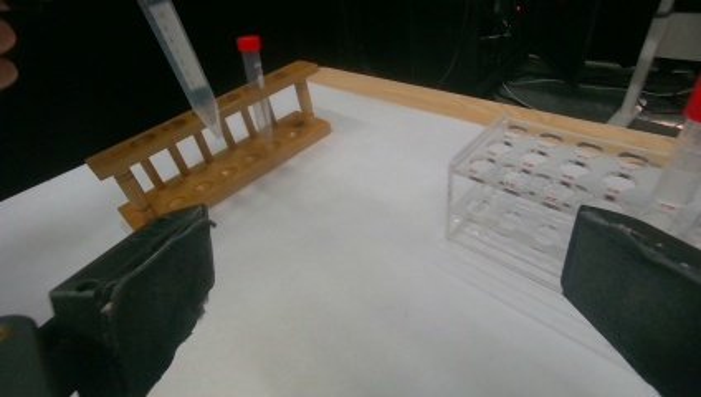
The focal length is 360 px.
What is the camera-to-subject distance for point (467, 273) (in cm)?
25.7

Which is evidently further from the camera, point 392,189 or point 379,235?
point 392,189

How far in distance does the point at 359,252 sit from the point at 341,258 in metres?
0.015

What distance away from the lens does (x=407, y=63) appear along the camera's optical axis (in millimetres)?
1558

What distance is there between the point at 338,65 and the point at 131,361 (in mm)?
1695

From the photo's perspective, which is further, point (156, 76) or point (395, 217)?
point (156, 76)

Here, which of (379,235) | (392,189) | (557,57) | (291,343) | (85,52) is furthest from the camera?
(557,57)

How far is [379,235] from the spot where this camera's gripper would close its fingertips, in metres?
0.189

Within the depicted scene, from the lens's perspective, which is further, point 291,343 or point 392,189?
point 392,189

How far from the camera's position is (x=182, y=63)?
21.1 centimetres

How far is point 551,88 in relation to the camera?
5.732ft

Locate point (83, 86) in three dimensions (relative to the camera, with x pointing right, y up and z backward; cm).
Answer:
(-63.6, 26.5, -85.0)

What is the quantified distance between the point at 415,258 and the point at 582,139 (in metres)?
0.141

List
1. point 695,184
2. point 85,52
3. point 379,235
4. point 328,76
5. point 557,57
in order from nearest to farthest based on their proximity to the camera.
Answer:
1. point 695,184
2. point 379,235
3. point 328,76
4. point 85,52
5. point 557,57

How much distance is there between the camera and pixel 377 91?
57.1 centimetres

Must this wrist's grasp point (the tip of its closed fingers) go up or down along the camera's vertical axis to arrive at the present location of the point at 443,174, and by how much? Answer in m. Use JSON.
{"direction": "up", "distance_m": 0.029}

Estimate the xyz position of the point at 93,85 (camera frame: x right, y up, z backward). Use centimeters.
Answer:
(-62.2, 27.3, -86.5)

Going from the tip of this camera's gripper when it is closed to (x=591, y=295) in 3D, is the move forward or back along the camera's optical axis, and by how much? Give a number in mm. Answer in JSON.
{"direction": "back", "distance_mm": 35}

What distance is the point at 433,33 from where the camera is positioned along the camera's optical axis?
4.745 ft

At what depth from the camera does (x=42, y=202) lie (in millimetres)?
423

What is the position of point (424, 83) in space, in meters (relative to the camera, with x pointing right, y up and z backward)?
(0.332, 0.511, -1.607)

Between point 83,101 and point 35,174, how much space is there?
202 millimetres

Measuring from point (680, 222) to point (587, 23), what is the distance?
58.53 inches

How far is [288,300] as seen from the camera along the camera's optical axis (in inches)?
10.36

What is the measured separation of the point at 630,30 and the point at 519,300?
2.097m

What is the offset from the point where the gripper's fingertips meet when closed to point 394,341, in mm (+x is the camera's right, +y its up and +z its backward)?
(19, -84, -114)

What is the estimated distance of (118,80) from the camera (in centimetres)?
90.4
